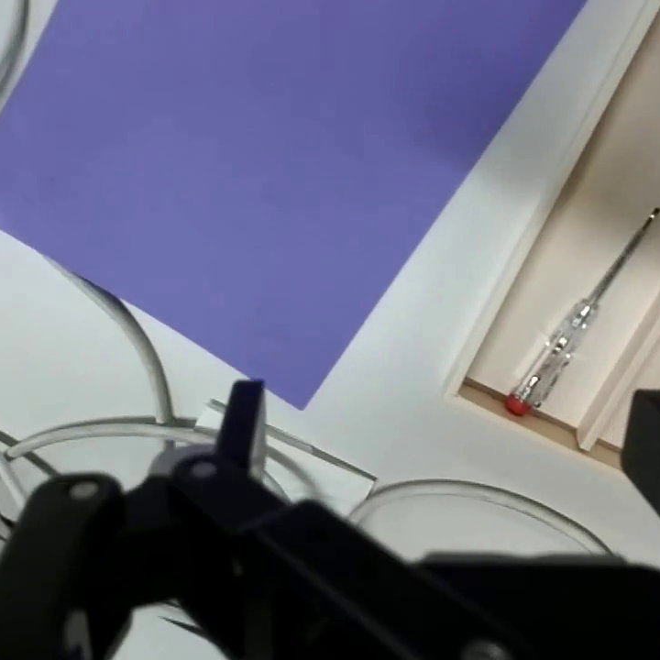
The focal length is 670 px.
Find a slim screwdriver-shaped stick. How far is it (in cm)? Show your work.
Position in the image: (576, 324)
Edges: (514, 413), (642, 240)
Apparent span = √((642 − 514)² + (413 − 240)²) = 215 px
Physical span ≈ 12.7 cm
Depth = focal length × physical span / apparent span = 670 × 12.7 / 215 = 39.6 cm
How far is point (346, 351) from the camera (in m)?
0.433
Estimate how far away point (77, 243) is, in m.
0.437
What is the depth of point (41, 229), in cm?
43.7
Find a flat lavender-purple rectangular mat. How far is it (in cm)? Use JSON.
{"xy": [274, 174], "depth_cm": 40.8}
